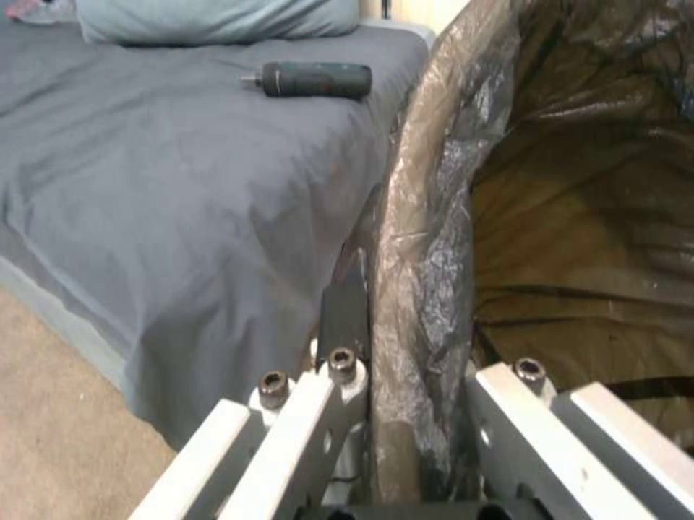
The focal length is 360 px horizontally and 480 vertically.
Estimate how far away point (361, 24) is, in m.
0.83
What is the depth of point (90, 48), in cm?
77.4
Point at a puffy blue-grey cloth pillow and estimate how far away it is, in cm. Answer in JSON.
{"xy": [136, 22], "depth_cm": 75.9}
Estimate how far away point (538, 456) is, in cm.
7.0
